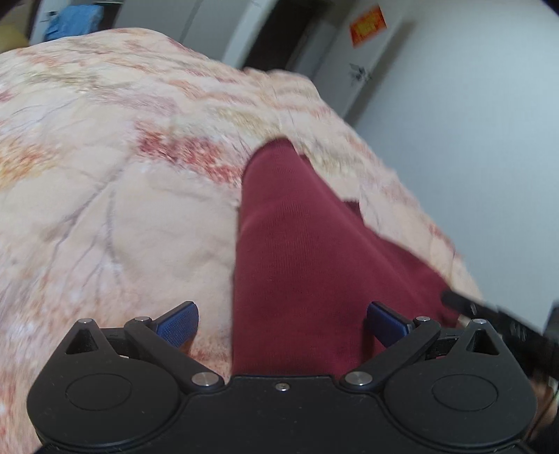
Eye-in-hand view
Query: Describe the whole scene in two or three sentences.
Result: A dark red piece of cloth lies bunched up on a pale, pink-patterned bedspread, with a black two-fingered gripper right in front of it. Behind the bed are a pale wall and a white door with a small red and yellow decoration on it. The background is blurred.
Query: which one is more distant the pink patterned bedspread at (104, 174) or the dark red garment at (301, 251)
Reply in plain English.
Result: the pink patterned bedspread
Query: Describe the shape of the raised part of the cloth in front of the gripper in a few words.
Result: A rumpled, peaked mound
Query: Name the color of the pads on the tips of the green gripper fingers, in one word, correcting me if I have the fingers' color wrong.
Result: Black
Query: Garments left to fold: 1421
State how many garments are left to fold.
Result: There are 1421 garments left to fold.
